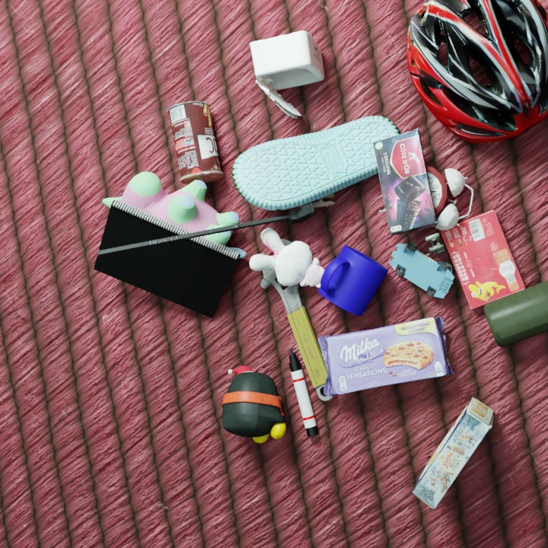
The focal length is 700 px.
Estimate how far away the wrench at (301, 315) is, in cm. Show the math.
Opposite edges: (273, 230), (320, 399)
Physical size across the line of sight ≈ 28.7 cm
Size in the image = √((320 - 273)² + (399 - 230)²) = 175 px
Distance from the camera = focal length · physical size / size in the image = 700 · 28.7 / 175 = 114.8 cm
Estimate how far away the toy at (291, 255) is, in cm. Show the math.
Opposite edges: (250, 257), (319, 287)
Physical size across the line of sight ≈ 12.1 cm
Size in the image = √((319 - 250)² + (287 - 257)²) = 75 px
Distance from the camera = focal length · physical size / size in the image = 700 · 12.1 / 75 = 112.9 cm
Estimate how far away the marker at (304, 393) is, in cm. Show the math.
Opposite edges: (291, 350), (313, 436)
Physical size across the line of sight ≈ 14.5 cm
Size in the image = √((313 - 291)² + (436 - 350)²) = 89 px
Distance from the camera = focal length · physical size / size in the image = 700 · 14.5 / 89 = 114.0 cm
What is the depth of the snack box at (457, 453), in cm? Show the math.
Opposite edges: (486, 405), (420, 500)
Physical size across the line of sight ≈ 17.1 cm
Size in the image = √((486 - 420)² + (500 - 405)²) = 116 px
Distance from the camera = focal length · physical size / size in the image = 700 · 17.1 / 116 = 103.2 cm
